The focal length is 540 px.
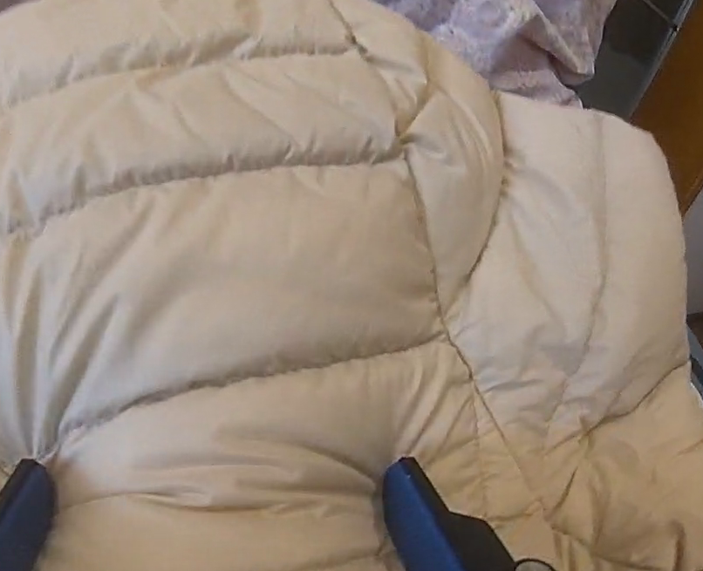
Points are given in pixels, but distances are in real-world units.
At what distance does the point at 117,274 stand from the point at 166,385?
0.084 feet

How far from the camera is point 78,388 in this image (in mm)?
100

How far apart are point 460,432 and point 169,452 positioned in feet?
0.228

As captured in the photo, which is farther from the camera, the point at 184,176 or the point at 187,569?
the point at 184,176

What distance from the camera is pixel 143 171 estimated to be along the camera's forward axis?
0.110m

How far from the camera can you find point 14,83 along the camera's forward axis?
0.360ft

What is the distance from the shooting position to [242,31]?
0.134m

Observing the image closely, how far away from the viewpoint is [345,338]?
0.393ft

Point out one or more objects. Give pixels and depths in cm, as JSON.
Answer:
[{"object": "cream puffer jacket", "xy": [181, 247], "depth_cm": 10.9}]

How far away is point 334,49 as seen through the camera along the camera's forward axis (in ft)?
0.467

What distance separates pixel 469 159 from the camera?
14.2 cm

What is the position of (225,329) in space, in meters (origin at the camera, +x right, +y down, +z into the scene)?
(-0.026, 0.009, 0.108)

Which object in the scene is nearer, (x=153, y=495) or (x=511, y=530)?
(x=153, y=495)

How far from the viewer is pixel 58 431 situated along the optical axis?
100mm

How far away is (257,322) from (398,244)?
0.131 feet

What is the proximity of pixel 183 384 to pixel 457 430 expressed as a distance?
0.067 m

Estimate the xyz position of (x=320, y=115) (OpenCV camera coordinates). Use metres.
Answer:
(-0.006, -0.042, 0.130)

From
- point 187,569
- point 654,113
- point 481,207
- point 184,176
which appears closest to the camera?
point 187,569
